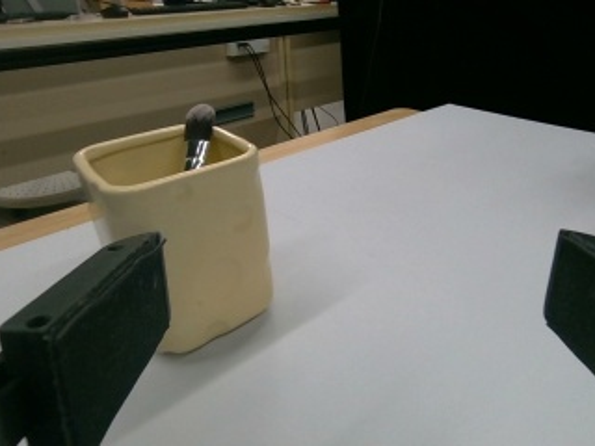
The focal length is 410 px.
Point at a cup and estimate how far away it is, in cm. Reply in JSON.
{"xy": [201, 205], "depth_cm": 19.5}
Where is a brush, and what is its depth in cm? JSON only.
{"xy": [201, 116], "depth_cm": 24.1}
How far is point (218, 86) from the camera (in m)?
1.537
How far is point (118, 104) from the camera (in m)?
1.345
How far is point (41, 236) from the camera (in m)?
0.359
